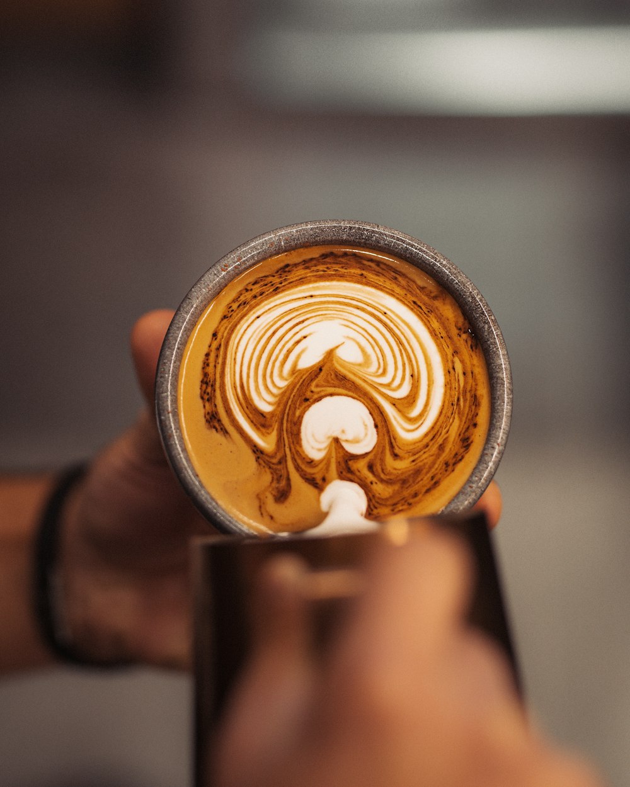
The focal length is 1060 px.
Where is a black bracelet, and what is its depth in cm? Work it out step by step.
Pixel: (52, 576)
Endpoints: (62, 474), (63, 661)
Size in pixels = √((63 - 62)² + (661 - 474)²) = 187 px
Real size ≈ 6.3 cm
Distance from the camera = focal length · real size / size in pixels = 1060 · 6.3 / 187 = 35.7 cm
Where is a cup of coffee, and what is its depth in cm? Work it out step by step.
Pixel: (332, 384)
Endpoints: (156, 400), (509, 365)
Size in pixels = √((509 - 156)² + (400 - 365)²) = 355 px
Real size ≈ 8.6 cm
Distance from the camera = focal length · real size / size in pixels = 1060 · 8.6 / 355 = 25.7 cm
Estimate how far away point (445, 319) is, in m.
0.255
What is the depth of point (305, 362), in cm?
26.4
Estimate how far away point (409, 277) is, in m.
0.256
